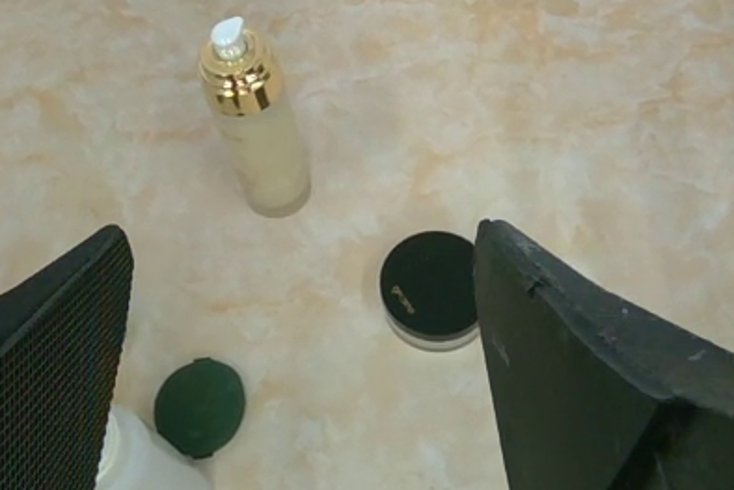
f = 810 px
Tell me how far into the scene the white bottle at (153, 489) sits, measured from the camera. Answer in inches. 13.2
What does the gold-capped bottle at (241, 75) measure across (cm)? 4.0
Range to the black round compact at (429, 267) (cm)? 44.8
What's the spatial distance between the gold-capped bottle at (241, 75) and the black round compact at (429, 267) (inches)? 5.9
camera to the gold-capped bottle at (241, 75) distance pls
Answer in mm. 405
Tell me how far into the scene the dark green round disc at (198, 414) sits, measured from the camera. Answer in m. 0.440
